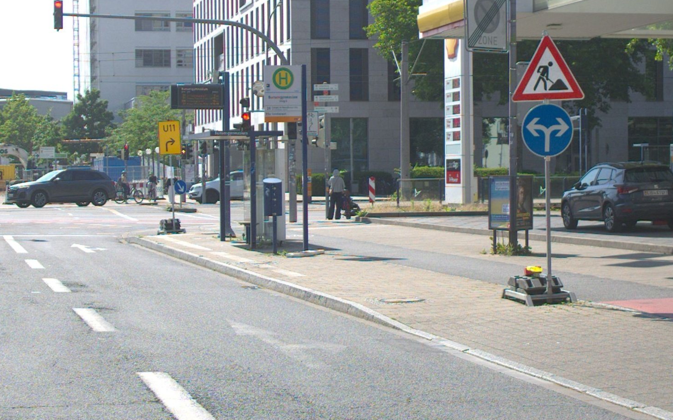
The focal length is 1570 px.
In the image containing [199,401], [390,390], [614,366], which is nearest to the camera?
[199,401]

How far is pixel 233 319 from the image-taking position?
1765 centimetres

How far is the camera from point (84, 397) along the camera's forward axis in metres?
11.1

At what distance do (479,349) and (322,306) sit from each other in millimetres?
5185

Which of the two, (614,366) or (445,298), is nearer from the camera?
(614,366)

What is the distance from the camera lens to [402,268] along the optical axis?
2457 centimetres

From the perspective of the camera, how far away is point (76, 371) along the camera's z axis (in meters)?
12.5

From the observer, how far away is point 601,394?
11.5 m

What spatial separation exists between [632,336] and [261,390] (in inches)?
184

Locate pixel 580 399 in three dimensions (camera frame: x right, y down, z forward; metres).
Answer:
(1.77, 1.38, 11.52)

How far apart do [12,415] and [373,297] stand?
975cm

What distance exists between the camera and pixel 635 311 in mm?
16745

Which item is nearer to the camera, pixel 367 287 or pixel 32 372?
pixel 32 372

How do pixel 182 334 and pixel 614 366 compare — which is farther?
pixel 182 334

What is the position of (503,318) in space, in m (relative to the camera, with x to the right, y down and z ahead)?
(1.78, 1.15, 16.77)

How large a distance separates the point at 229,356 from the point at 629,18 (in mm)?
25846

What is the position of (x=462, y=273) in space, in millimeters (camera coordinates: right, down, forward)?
(1851, 935, 23090)

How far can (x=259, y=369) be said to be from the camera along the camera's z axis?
507 inches

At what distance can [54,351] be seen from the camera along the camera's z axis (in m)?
14.0

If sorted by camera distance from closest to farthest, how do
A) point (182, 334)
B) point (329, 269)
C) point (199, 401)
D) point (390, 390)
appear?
point (199, 401) → point (390, 390) → point (182, 334) → point (329, 269)

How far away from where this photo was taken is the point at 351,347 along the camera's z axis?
1475 centimetres

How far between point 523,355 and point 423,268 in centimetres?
1039

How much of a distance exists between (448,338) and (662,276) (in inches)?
263
